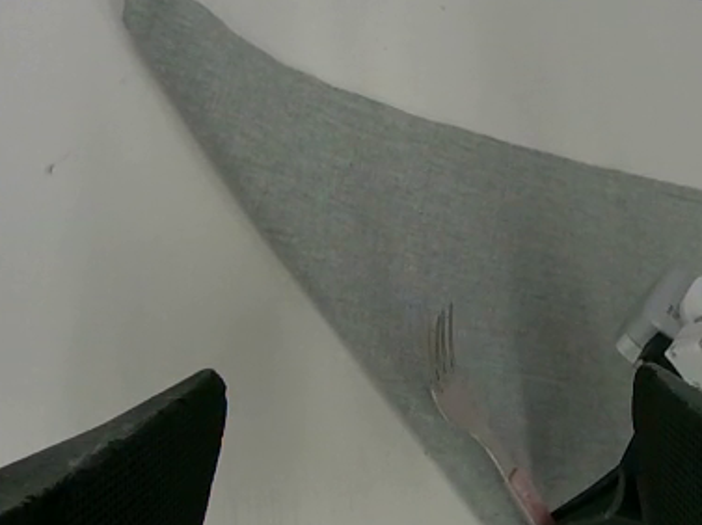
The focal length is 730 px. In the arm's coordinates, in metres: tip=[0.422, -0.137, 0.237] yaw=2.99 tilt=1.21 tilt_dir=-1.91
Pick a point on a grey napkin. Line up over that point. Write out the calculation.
Grey napkin: at (401, 215)
Spot straight below the gripper: (204, 446)
Error right in the image ≈ 0.096 m
Error up in the image ≈ 0.131 m
Image right, in the arm's axes = (cos(yaw), sin(yaw)) = (cos(2.99), sin(2.99)) = (-0.989, 0.151)
Image up, in the arm's axes = (-sin(yaw), cos(yaw)) = (-0.151, -0.989)
Move = error right · image right + error up · image up = 0.096 · (-0.989, 0.151) + 0.131 · (-0.151, -0.989) = (-0.115, -0.115) m
Goal = tip + move = (0.422, -0.137) + (-0.115, -0.115) = (0.307, -0.252) m
Distance to move = √((-0.115)² + (-0.115)²) = 0.163 m
Already lined up (within 0.02 m)? 0.163 ≥ 0.02, so no
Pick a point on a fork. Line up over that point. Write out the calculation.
Fork: at (453, 397)
Spot straight below the gripper: (204, 446)
Error right in the image ≈ 0.131 m
Error up in the image ≈ 0.031 m
Image right, in the arm's axes = (cos(yaw), sin(yaw)) = (cos(2.99), sin(2.99)) = (-0.989, 0.151)
Image up, in the arm's axes = (-sin(yaw), cos(yaw)) = (-0.151, -0.989)
Move = error right · image right + error up · image up = 0.131 · (-0.989, 0.151) + 0.031 · (-0.151, -0.989) = (-0.134, -0.011) m
Goal = tip + move = (0.422, -0.137) + (-0.134, -0.011) = (0.288, -0.148) m
Distance to move = √((-0.134)² + (-0.011)²) = 0.134 m
Already lined up (within 0.02 m)? 0.134 ≥ 0.02, so no
